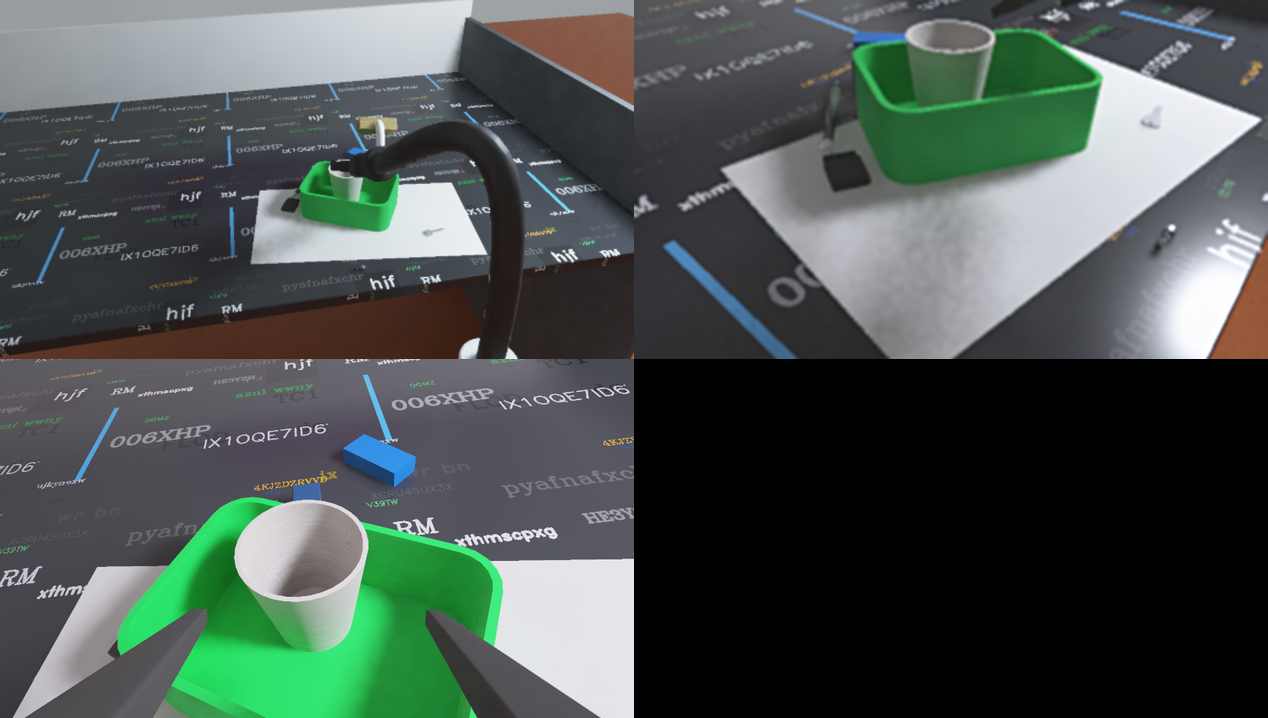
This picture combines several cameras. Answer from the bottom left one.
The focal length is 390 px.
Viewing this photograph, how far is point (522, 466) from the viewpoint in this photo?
0.404 m

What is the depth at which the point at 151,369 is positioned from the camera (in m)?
0.672

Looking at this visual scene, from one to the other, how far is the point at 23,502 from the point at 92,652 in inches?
10.03

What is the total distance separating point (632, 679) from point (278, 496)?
321 mm

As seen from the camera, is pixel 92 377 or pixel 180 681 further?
pixel 92 377

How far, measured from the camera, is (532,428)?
1.465 ft

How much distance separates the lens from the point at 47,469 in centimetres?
49.0

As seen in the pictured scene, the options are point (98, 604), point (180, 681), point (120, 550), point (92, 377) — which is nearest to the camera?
point (180, 681)

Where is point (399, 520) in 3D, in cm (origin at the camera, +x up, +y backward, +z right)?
(1.7, -36.9, 7.8)

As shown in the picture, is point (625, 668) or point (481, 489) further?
point (481, 489)

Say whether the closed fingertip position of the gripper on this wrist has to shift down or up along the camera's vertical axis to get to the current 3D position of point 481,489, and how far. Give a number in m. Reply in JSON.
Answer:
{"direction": "up", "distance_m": 0.081}

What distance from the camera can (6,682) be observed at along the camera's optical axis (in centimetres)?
29.5

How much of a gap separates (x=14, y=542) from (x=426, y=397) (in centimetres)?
51.2

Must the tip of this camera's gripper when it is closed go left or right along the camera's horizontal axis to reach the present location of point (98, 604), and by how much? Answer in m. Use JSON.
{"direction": "left", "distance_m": 0.189}

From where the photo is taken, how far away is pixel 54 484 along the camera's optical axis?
18.33 inches

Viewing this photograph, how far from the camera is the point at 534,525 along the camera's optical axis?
348 millimetres

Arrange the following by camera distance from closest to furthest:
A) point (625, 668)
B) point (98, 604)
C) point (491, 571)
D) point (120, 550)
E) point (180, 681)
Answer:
point (180, 681) < point (491, 571) < point (625, 668) < point (98, 604) < point (120, 550)

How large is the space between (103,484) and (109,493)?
0.022m

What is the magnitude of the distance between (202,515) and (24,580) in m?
0.172

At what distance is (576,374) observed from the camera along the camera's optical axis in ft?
1.700

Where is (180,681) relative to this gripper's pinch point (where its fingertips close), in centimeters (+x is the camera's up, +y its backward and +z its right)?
(-4.5, -4.9, -7.2)

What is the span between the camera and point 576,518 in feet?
1.144

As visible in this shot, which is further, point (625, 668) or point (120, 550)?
point (120, 550)

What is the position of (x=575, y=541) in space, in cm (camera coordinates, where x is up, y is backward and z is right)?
(-0.3, -33.1, 22.1)

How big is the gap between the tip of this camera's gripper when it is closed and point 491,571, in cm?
13.1

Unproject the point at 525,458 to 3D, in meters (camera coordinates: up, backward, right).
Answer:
(0.086, -0.412, 0.222)

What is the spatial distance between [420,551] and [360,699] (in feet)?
0.347
